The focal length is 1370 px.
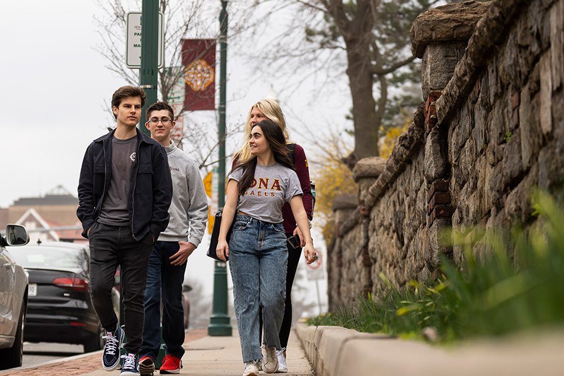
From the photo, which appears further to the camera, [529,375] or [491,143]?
[491,143]

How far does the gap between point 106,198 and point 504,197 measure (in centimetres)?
405

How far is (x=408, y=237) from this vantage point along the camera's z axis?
13.3 meters

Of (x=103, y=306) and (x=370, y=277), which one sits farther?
(x=370, y=277)

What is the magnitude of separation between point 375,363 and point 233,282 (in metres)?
6.46

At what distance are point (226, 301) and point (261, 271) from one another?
64.1 ft

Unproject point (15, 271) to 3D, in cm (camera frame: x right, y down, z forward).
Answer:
(-269, 84, 1380)

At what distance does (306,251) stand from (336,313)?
4.21 m

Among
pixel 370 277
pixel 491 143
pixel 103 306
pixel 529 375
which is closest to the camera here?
pixel 529 375

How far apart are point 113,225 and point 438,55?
289cm

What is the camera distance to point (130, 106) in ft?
34.2

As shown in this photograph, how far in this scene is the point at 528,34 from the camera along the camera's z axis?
19.6 ft

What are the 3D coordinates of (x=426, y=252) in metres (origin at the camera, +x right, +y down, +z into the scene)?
(1.13, 0.51, 10.71)

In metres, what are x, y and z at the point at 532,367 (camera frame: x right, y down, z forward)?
(0.47, 0.34, 2.56)

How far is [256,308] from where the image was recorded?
32.4ft

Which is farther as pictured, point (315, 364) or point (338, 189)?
point (338, 189)

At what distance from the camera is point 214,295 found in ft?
96.2

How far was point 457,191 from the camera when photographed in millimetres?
9719

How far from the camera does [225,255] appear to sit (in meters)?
10.0

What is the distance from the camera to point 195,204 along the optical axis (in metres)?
11.7

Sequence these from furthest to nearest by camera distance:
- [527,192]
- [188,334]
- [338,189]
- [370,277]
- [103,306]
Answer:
1. [338,189]
2. [188,334]
3. [370,277]
4. [103,306]
5. [527,192]

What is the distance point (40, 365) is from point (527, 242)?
30.2 feet

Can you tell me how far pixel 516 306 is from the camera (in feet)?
11.8
